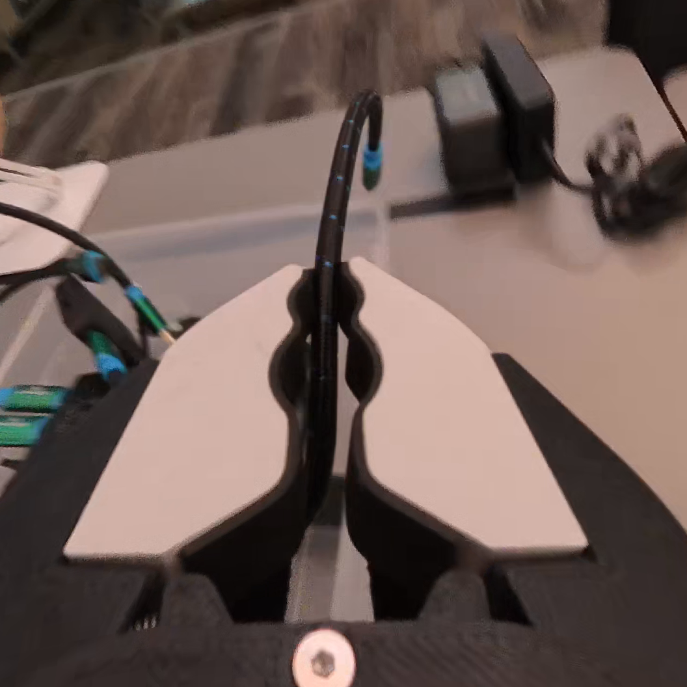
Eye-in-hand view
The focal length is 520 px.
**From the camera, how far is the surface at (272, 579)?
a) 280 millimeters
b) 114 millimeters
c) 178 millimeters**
a)

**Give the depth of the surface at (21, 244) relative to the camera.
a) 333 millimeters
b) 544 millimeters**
b)

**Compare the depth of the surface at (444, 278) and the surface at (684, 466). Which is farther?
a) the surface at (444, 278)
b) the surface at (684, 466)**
a)

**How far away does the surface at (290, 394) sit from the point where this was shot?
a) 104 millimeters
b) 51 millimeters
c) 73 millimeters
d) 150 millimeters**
a)

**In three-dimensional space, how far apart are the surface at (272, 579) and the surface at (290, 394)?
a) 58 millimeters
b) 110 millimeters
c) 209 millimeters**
c)

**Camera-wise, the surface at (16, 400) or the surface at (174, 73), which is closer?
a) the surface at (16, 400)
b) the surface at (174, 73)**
a)

